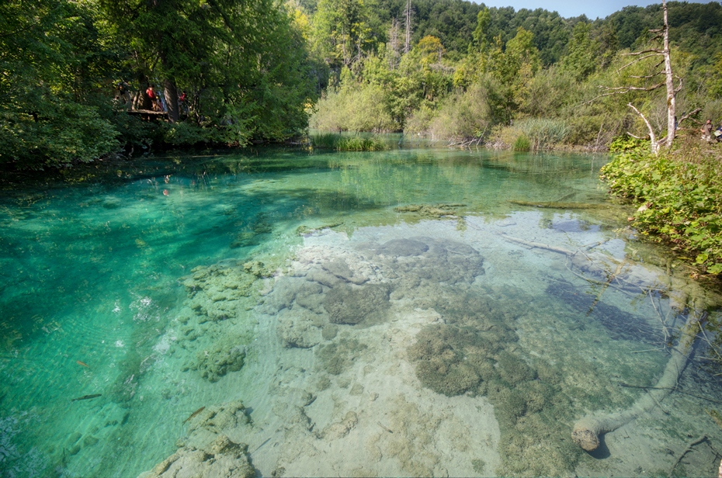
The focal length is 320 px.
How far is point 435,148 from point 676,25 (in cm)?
5663

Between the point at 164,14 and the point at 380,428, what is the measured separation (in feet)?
52.8

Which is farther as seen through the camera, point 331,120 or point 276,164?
point 331,120

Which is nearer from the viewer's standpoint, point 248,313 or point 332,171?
point 248,313

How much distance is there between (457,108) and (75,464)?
24.7 metres

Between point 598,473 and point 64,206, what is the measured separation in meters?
8.57

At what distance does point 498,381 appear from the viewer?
89.5 inches

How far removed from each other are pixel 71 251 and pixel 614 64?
26.2m

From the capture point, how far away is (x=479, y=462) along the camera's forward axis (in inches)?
68.4

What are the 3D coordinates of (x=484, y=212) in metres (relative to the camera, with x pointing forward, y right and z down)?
(6.34, 2.45, -0.53)

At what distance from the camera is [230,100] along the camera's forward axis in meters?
14.7

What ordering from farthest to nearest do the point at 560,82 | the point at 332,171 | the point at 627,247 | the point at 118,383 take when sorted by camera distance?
the point at 560,82 → the point at 332,171 → the point at 627,247 → the point at 118,383

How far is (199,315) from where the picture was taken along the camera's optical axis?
9.96 ft

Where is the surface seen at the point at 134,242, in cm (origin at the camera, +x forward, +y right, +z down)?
(464, -330, 5)

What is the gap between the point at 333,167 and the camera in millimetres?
12156

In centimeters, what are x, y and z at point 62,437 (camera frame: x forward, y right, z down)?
(182, -171, 114)

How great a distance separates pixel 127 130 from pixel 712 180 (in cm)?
1577

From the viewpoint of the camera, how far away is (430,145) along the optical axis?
21.4 m

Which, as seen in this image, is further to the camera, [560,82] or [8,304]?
[560,82]

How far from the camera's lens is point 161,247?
4492mm

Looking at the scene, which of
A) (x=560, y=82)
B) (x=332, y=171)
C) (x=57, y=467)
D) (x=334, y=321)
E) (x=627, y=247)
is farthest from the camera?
(x=560, y=82)

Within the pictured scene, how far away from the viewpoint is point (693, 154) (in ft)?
16.4

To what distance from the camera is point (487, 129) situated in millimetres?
21359
